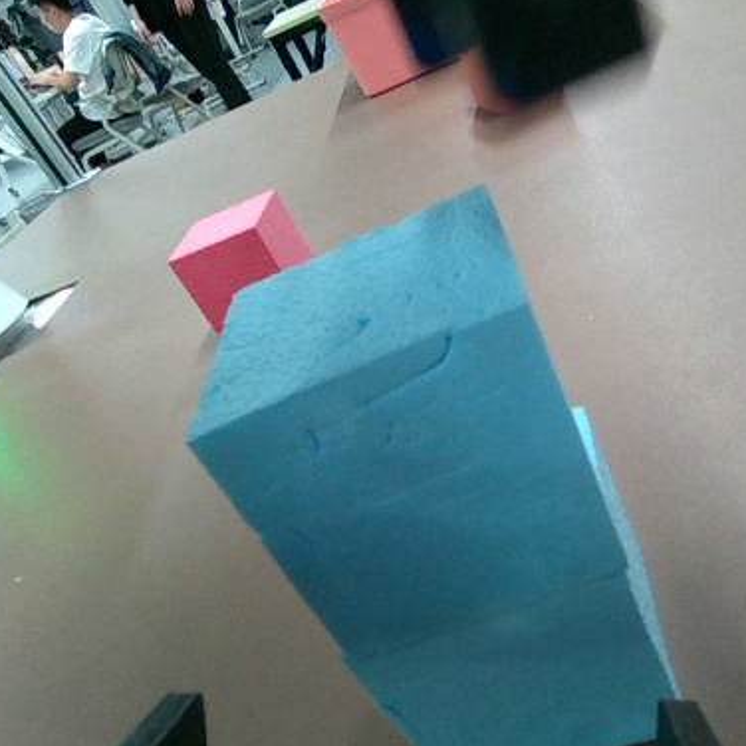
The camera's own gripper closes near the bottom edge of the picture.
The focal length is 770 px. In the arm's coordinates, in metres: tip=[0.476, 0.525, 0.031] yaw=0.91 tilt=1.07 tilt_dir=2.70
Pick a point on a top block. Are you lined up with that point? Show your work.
Top block: at (387, 403)
Going straight down, the gripper lands at: (438, 715)
Error right in the picture ≈ 0.024 m, ignoring height (the point only appears left of the landing spot because of the viewpoint)
Error up in the picture ≈ 0.007 m
Picture right, in the arm's axes = (cos(yaw), sin(yaw)) = (cos(0.91), sin(0.91)) = (0.614, 0.790)
Picture up, in the arm's axes = (-sin(yaw), cos(yaw)) = (-0.790, 0.614)
Move = error right × picture right + error up × picture up = 0.024 × (0.614, 0.790) + 0.007 × (-0.790, 0.614) = (0.009, 0.023) m
Target = tip + move = (0.476, 0.525) + (0.009, 0.023) = (0.485, 0.548) m
Length of the move = √(0.009² + 0.023²) = 0.025 m
Lined up (within 0.02 m)? 0.025 ≥ 0.02, so no
